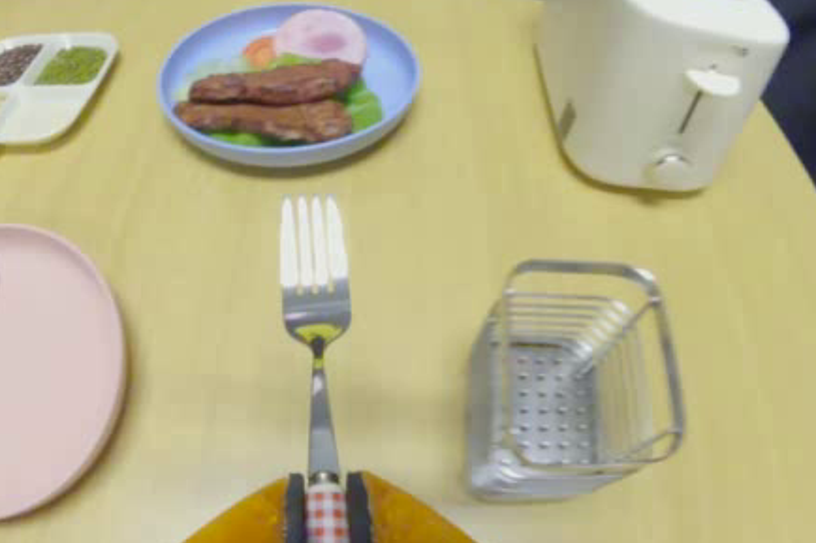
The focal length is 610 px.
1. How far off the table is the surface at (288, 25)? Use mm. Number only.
30
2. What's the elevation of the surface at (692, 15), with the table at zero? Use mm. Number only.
164
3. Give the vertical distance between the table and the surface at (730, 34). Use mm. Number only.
159
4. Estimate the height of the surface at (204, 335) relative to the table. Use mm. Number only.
0
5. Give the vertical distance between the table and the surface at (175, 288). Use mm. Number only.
0
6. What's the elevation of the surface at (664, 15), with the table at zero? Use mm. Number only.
162
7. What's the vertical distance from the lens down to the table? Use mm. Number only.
313
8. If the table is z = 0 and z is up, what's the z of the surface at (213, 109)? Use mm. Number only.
31
